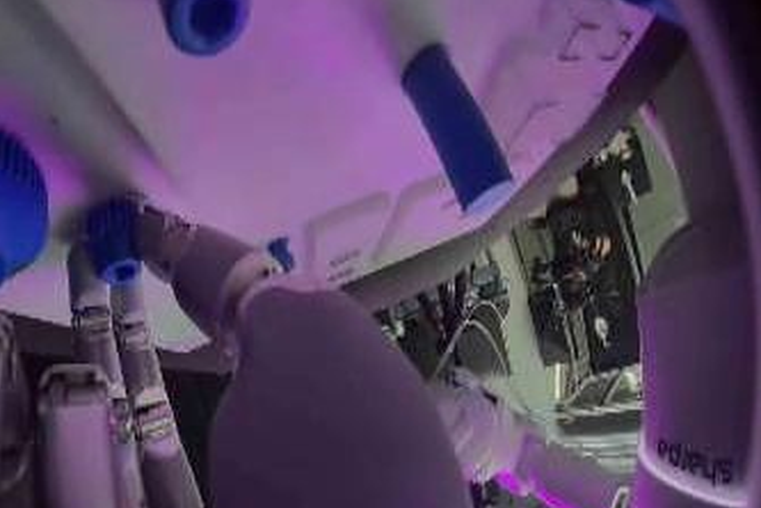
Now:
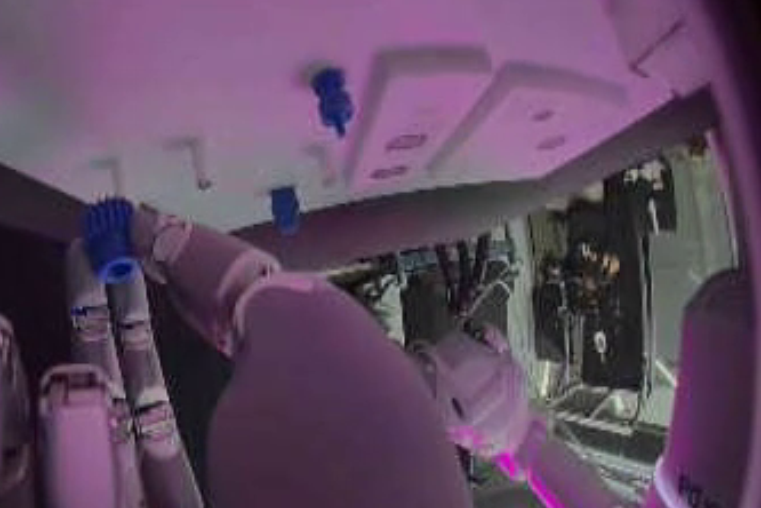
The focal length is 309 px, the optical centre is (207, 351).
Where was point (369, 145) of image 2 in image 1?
[317, 267]
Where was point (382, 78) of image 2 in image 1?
[313, 232]
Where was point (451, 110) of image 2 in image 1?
[374, 228]
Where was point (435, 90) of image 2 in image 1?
[355, 224]
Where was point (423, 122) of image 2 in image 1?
[354, 242]
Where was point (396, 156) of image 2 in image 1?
[342, 265]
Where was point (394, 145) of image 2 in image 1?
[337, 261]
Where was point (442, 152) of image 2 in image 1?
[379, 249]
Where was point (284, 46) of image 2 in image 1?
[241, 235]
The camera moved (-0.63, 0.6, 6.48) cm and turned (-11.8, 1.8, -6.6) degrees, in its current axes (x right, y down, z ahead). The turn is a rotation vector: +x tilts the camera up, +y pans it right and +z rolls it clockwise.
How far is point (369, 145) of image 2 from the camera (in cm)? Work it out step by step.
In image 1: (317, 267)
Lens distortion: too large to triangulate
Estimated depth ≈ 14.3 cm
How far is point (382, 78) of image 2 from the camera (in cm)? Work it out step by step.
In image 1: (313, 232)
Lens distortion: too large to triangulate
Estimated depth ≈ 9.8 cm
